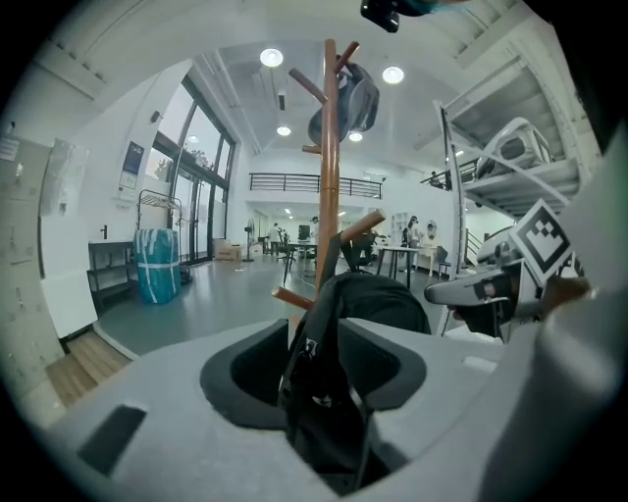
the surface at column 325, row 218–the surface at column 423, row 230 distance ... 15.5 feet
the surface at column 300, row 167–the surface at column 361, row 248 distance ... 14.8 feet
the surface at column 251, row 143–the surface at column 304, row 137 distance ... 6.8 feet
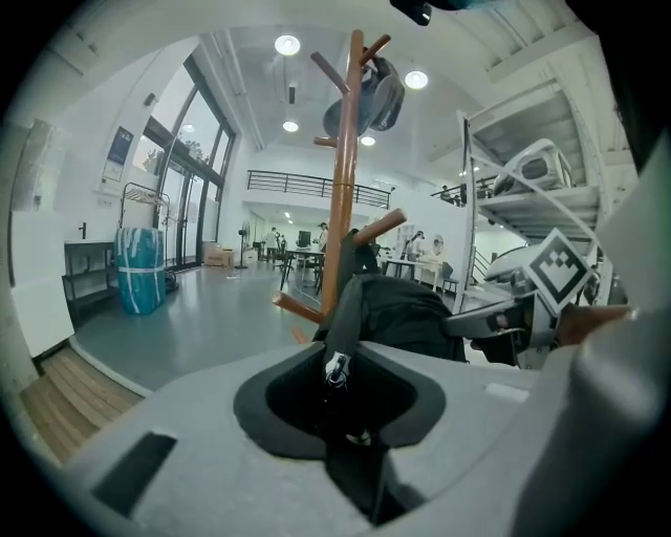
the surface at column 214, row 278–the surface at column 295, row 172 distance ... 14.7 feet
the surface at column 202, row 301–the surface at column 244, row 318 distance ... 2.6 feet
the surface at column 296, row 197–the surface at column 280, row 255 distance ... 7.2 feet
